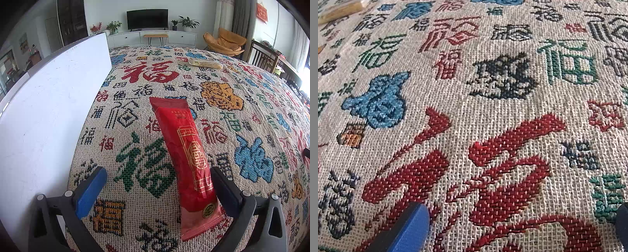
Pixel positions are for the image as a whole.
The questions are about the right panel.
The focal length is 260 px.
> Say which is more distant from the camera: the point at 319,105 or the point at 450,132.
The point at 319,105
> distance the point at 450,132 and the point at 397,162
1.4 inches
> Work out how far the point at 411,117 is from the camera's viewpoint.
6.3 inches
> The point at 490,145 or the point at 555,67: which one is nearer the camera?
The point at 490,145
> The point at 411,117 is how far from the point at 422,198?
2.3 inches
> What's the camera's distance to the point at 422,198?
4.8 inches
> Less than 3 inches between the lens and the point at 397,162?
No
